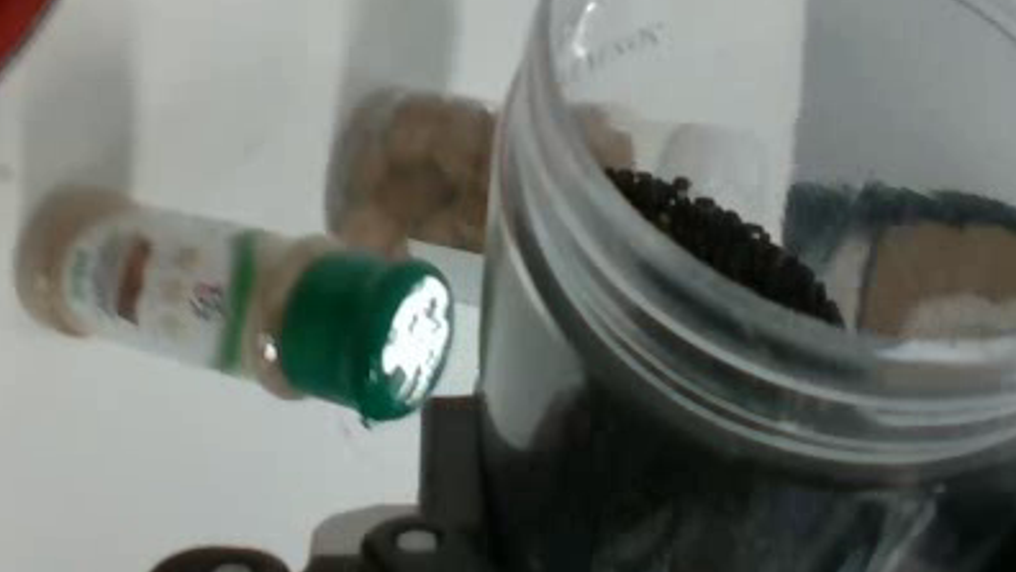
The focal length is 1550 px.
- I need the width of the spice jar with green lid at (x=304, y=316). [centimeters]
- 3.3 cm
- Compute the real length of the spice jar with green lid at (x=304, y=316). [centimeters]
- 10.7 cm
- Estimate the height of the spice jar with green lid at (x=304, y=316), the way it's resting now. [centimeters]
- 10.2 cm
